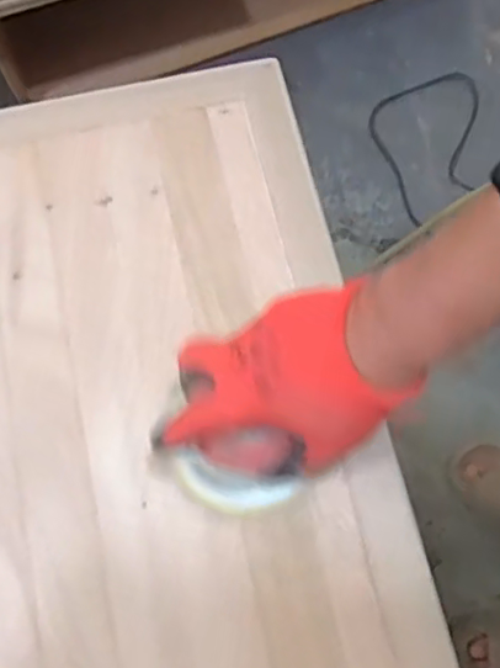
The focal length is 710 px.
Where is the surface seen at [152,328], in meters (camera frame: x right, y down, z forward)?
(-0.075, -0.005, 0.548)

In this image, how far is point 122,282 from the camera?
555 millimetres

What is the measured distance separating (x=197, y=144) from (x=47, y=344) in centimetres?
20.8

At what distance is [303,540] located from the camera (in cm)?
50.0

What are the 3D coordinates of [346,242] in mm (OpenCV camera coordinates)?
(185, -176, 1364)

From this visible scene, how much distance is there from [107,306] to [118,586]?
0.670 ft

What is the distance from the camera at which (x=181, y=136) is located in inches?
23.73

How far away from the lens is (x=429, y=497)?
46.60 inches

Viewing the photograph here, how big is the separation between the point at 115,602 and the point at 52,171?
34.1 cm

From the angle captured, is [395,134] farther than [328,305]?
Yes

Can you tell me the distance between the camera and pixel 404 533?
1.654 feet

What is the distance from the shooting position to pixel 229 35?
1.496 m

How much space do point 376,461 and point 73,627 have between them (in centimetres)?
23.8

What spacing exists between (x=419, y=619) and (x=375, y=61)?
1.243 meters

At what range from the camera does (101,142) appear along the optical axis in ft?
1.967

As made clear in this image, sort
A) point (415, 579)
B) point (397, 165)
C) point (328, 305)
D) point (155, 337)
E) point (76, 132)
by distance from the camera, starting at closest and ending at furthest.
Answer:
1. point (328, 305)
2. point (415, 579)
3. point (155, 337)
4. point (76, 132)
5. point (397, 165)

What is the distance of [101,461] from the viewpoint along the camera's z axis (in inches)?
20.41

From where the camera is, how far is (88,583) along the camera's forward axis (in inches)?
19.29

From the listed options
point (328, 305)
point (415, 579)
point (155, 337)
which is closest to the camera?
point (328, 305)

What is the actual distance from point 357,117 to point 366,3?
0.887 ft

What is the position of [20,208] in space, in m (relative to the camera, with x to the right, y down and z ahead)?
(-0.186, -0.102, 0.579)

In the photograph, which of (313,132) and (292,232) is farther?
(313,132)

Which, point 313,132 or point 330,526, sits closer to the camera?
point 330,526
